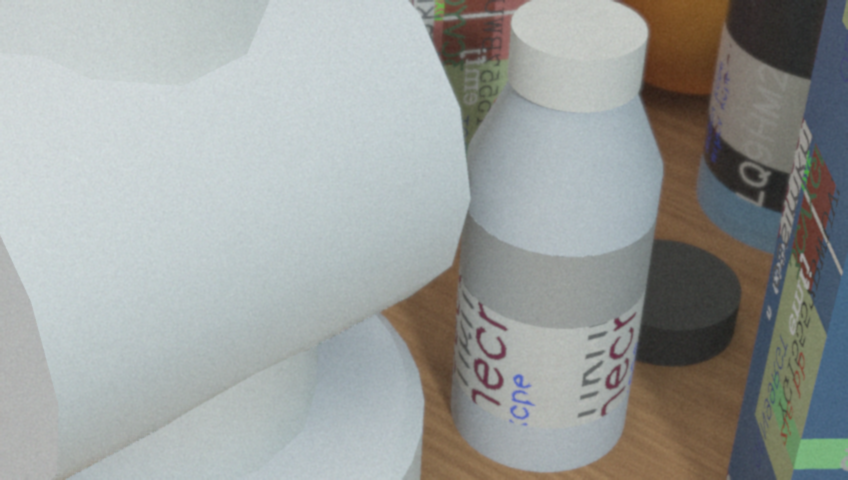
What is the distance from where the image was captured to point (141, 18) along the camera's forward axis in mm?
279

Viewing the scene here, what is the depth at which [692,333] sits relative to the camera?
0.418 meters

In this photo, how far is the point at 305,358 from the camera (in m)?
0.340

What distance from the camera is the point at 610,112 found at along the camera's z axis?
0.340 metres

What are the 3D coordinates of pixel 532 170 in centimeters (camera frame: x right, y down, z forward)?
(2.4, -1.5, 34.3)

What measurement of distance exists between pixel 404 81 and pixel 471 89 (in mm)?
154

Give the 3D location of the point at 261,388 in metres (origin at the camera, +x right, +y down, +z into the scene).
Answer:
(-0.034, 0.031, 0.325)

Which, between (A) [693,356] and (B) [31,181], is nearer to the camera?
(B) [31,181]

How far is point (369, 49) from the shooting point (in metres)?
0.307

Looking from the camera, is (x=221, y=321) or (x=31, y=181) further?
(x=221, y=321)

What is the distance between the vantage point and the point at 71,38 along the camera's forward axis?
0.277 m

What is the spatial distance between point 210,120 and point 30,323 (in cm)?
5.0

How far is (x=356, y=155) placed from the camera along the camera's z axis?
301 mm

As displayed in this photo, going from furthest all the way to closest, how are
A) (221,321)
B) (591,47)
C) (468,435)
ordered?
1. (468,435)
2. (591,47)
3. (221,321)

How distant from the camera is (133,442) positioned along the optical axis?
31.3 cm

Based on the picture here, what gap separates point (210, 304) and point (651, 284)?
178mm

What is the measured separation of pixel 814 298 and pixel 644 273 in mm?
56

